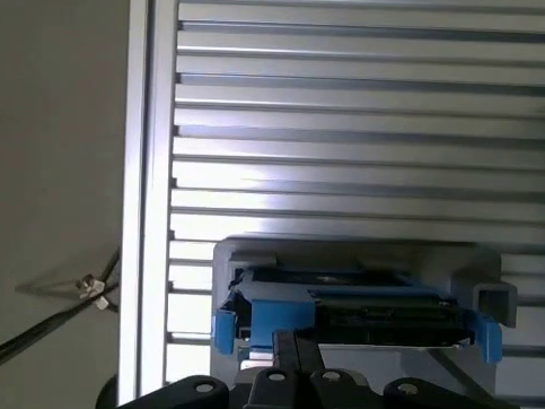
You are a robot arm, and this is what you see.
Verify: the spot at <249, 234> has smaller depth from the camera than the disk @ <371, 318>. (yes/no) No.
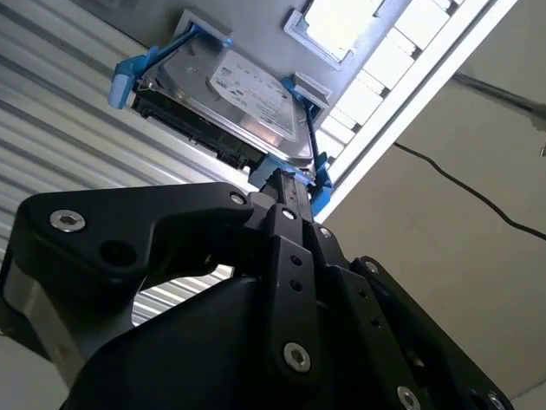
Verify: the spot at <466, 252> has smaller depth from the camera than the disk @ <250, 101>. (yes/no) No.
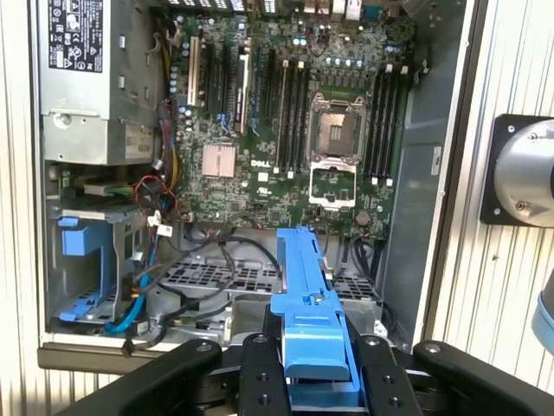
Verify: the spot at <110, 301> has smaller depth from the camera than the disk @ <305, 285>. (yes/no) No.
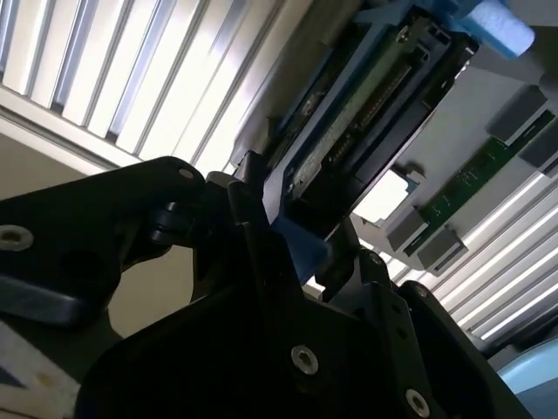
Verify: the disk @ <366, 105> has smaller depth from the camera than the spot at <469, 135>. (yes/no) Yes.
